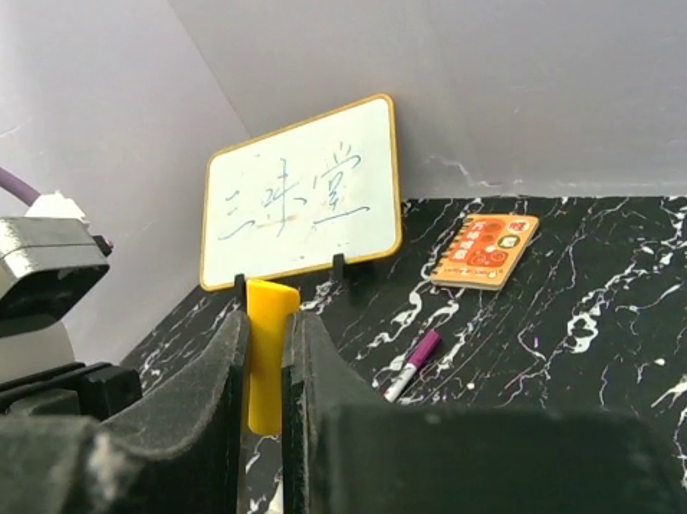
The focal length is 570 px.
I want to know how far point (321, 68) is from the camera. Use metres.
=> 0.737
Judging from the image, how far is point (321, 68) from point (631, 322) in metres?
=> 0.485
Range to point (383, 88) in metres?
=> 0.700
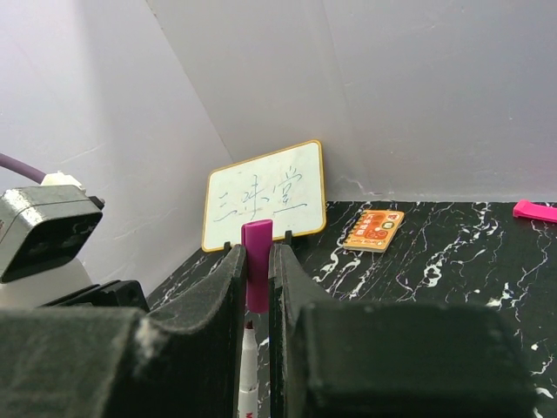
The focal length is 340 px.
I want to know how far point (482, 91) is from the camera. Use metres.
=> 0.494
Judging from the image, how far is point (112, 184) from point (78, 111) in metres?
=> 0.160
Range to point (78, 111) in metres?
=> 0.688
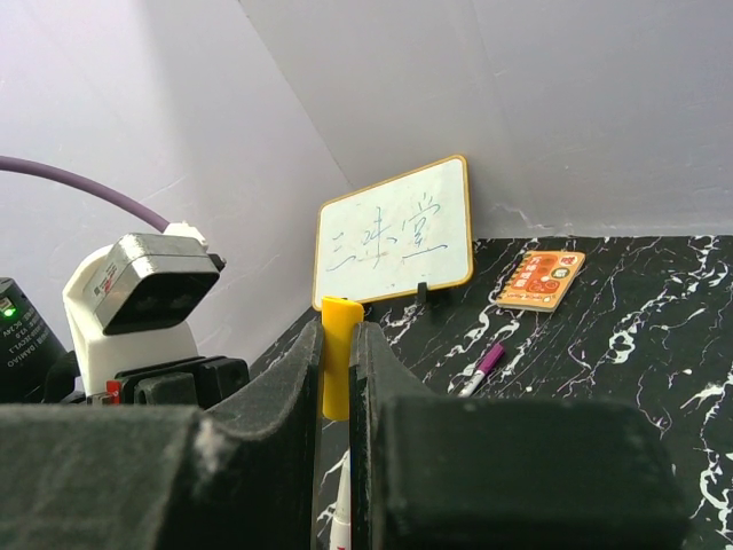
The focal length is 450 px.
I want to know how far point (714, 402) is from the camera. Use metres.
=> 0.351
Judging from the image, how far is point (714, 402) from point (330, 456) in metres?
=> 0.373
Range to point (330, 456) in metres?
=> 0.518
